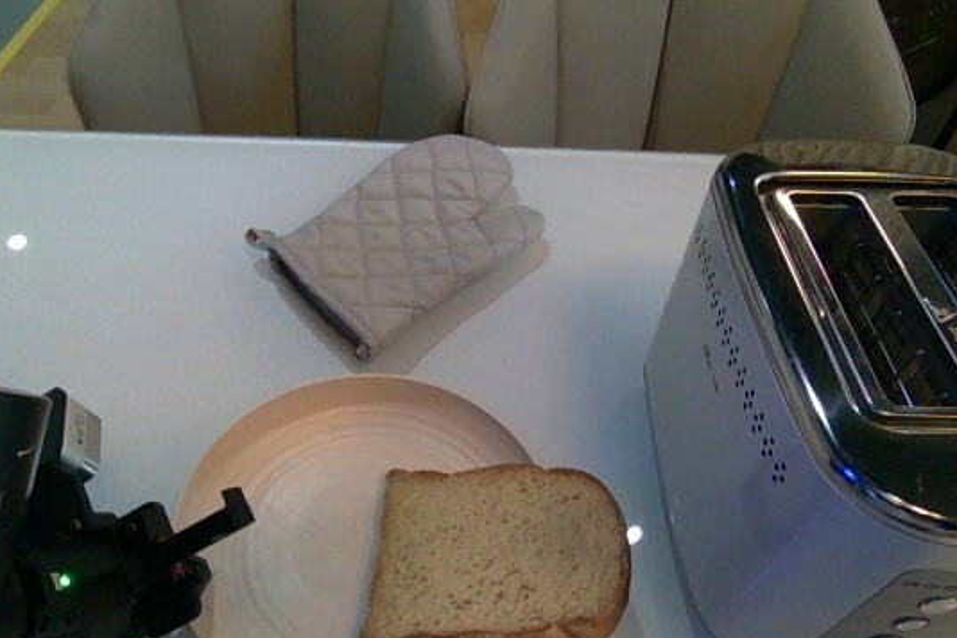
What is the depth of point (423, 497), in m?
0.428
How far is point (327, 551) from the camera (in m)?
0.431
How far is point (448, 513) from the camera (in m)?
0.415
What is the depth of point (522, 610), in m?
0.365
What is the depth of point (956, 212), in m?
0.375
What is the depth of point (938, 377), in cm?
31.4
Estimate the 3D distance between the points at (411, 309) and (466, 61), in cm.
37.5
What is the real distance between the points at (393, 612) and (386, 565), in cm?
3.0
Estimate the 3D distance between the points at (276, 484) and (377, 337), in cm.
13.4
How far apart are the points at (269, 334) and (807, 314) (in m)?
0.391
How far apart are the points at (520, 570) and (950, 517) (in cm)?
19.2
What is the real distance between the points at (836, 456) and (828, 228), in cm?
17.2
